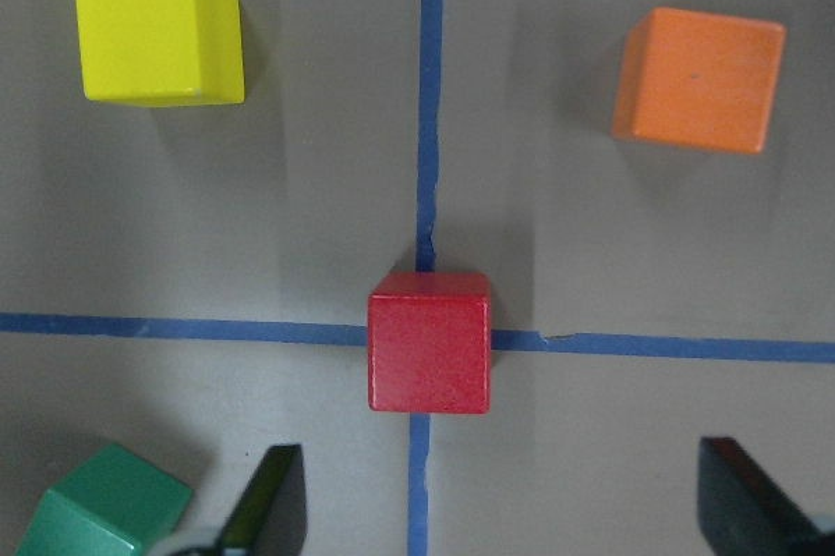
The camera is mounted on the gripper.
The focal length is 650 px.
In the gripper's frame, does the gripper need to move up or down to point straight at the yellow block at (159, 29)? In the gripper frame, pointing straight at the yellow block at (159, 29) requires the gripper to move up.
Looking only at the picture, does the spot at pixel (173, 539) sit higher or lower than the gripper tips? The spot at pixel (173, 539) is lower in the picture.
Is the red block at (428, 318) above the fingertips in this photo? Yes.
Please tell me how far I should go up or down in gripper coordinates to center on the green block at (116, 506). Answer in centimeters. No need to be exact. The up/down move of the end effector in its own frame that lines it up with the green block at (116, 506) is 8 centimeters down.
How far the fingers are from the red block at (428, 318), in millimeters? The red block at (428, 318) sits 99 millimeters from the gripper's fingertips.
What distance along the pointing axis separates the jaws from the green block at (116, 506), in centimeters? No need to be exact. The axial distance from the jaws to the green block at (116, 506) is 12 centimeters.
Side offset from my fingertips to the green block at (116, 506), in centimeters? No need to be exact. Centering the tool tip on the green block at (116, 506) calls for a sideways translation of 16 centimeters to the left.
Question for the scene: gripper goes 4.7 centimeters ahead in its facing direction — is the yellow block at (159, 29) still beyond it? yes
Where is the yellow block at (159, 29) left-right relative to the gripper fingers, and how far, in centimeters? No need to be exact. The left/right gap between the gripper fingers and the yellow block at (159, 29) measures 12 centimeters to the left.
